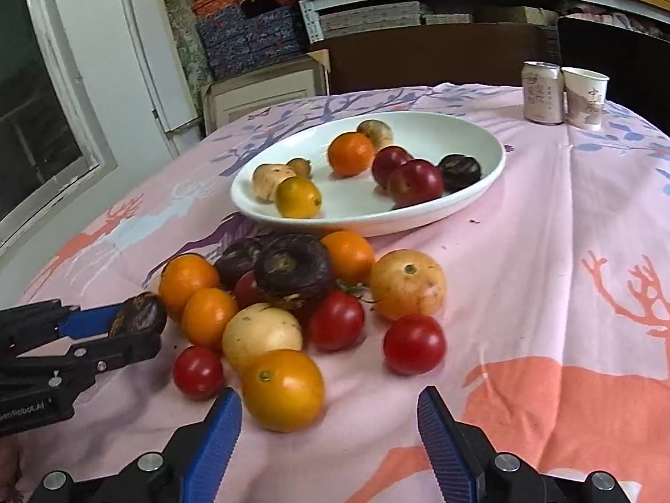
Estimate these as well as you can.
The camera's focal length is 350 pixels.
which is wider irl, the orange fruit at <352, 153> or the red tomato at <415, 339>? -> the orange fruit
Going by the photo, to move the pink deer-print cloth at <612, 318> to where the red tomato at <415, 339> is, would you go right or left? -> left
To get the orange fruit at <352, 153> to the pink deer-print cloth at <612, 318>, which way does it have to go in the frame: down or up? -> down
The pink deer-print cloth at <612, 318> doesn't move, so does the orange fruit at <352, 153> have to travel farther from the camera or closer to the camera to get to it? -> closer
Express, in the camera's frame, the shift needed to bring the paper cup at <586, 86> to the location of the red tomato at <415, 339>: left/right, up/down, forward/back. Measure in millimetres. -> 304 millimeters left, then 307 millimeters down, then 153 millimeters back
